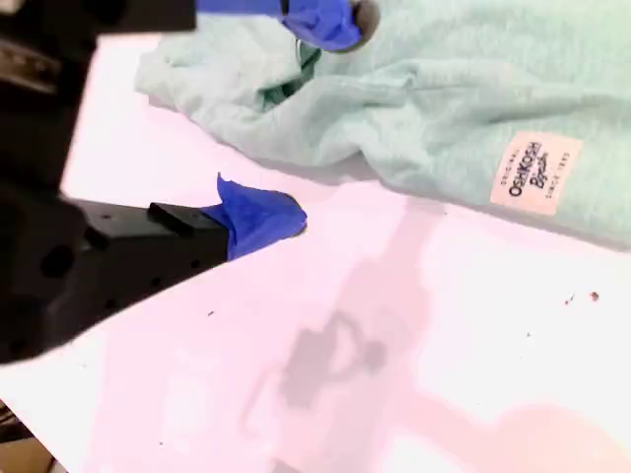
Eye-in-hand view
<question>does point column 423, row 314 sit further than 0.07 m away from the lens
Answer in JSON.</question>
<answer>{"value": true}</answer>
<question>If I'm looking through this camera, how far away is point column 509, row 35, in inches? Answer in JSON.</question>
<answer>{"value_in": 5.3}</answer>
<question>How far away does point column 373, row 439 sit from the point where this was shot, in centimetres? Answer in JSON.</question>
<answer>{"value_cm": 16.3}</answer>
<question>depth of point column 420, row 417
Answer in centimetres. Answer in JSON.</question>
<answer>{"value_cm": 15.4}</answer>
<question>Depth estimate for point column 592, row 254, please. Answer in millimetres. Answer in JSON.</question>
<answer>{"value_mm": 131}</answer>
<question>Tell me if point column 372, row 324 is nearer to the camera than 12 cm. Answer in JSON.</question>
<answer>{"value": false}</answer>
